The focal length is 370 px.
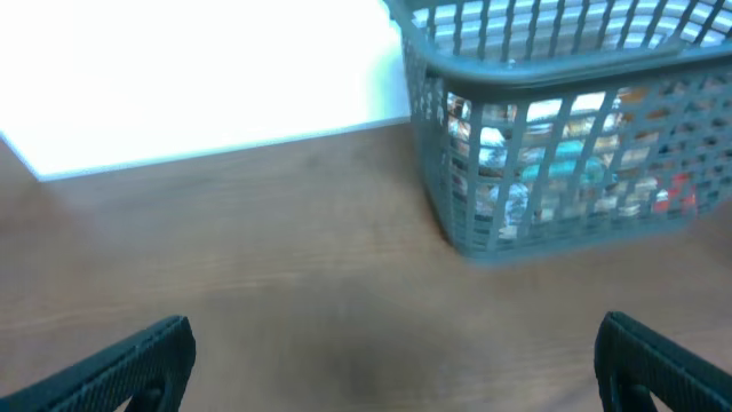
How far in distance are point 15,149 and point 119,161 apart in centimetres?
16.5

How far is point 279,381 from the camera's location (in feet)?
1.27

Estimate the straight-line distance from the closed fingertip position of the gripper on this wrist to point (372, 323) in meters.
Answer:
0.35

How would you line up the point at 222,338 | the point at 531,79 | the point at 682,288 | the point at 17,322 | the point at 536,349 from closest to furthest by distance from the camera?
the point at 222,338
the point at 531,79
the point at 536,349
the point at 682,288
the point at 17,322

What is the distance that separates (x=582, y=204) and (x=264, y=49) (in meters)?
0.53

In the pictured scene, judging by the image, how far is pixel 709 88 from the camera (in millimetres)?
309

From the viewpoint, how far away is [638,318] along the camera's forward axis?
0.40 m

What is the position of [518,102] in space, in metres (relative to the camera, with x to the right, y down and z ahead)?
(0.114, -0.079, 0.281)

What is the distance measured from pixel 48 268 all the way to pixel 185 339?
0.62 metres

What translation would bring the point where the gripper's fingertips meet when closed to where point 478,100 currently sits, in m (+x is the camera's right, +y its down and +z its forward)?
(0.086, -0.116, 0.191)

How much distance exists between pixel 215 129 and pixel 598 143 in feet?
2.06

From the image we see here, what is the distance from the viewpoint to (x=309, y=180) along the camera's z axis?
0.63 meters

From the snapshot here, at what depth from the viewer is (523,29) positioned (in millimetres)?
524

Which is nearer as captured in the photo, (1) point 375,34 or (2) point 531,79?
(2) point 531,79

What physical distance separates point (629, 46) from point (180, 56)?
0.70m

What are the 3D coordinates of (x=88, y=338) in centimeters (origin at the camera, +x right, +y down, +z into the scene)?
(-34.0, 16.0, 44.6)

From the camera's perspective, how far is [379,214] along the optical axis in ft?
1.83

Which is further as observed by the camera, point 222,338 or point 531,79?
point 531,79

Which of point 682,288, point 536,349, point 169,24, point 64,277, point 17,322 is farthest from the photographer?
point 169,24

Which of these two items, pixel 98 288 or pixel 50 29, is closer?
pixel 98 288

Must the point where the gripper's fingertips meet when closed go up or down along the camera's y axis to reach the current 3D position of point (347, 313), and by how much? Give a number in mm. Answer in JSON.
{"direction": "down", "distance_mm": 93}

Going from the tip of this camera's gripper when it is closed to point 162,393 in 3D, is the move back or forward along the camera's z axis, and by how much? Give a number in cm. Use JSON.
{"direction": "back", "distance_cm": 2.2}

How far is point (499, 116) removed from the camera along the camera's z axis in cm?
29.7

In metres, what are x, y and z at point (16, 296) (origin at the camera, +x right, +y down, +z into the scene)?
(-0.482, 0.124, 0.503)

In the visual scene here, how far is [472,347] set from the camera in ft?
1.30

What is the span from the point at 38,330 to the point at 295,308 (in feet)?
1.07

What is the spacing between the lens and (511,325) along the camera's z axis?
0.41 meters
